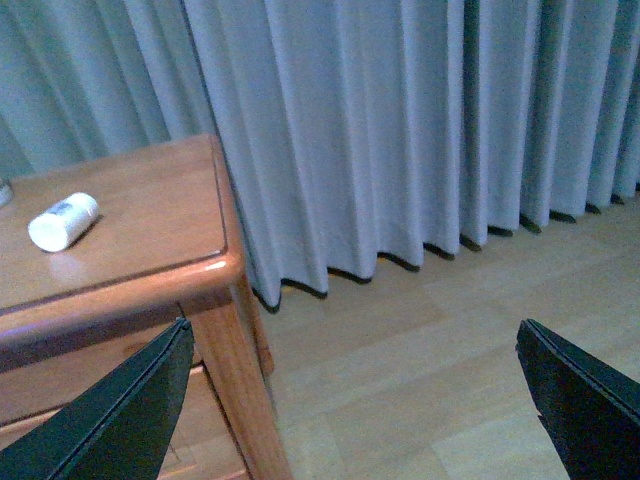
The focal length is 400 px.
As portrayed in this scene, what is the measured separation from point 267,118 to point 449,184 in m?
0.471

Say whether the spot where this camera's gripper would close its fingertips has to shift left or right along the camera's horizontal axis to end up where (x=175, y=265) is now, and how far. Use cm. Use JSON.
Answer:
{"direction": "left", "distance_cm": 10.8}

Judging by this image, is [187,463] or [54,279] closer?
[54,279]

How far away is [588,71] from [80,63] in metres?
1.115

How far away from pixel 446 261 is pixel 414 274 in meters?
0.106

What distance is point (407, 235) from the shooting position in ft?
3.420

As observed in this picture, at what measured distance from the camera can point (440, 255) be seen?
1135 mm

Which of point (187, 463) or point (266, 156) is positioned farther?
point (266, 156)

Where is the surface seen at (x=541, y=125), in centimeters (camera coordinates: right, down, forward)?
(56.6, -30.5, 101.0)

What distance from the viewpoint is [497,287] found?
0.988 m

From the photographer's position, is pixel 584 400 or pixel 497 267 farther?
pixel 497 267

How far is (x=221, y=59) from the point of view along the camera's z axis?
764mm

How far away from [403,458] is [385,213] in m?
0.587

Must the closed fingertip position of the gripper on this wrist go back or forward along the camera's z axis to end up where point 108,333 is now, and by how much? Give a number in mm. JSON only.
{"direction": "forward", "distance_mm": 184}

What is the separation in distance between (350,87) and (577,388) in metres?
0.833

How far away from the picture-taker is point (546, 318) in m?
0.881

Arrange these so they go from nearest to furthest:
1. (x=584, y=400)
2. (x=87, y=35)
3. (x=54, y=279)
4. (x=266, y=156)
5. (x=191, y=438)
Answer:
1. (x=584, y=400)
2. (x=54, y=279)
3. (x=191, y=438)
4. (x=87, y=35)
5. (x=266, y=156)

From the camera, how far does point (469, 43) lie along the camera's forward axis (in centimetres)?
85.9

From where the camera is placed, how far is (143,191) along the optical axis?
1.391ft

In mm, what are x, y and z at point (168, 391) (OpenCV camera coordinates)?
(-33, 32, 86)

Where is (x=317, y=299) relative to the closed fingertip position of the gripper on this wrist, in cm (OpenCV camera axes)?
(-1.5, 12.2, 95.0)

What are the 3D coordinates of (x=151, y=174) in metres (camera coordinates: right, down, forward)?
(-0.203, -0.084, 0.476)

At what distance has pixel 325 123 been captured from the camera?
884 mm

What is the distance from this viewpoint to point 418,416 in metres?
0.721

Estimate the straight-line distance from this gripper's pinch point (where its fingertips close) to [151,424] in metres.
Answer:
0.049

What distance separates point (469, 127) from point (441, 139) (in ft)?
0.265

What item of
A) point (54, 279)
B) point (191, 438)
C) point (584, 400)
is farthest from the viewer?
point (191, 438)
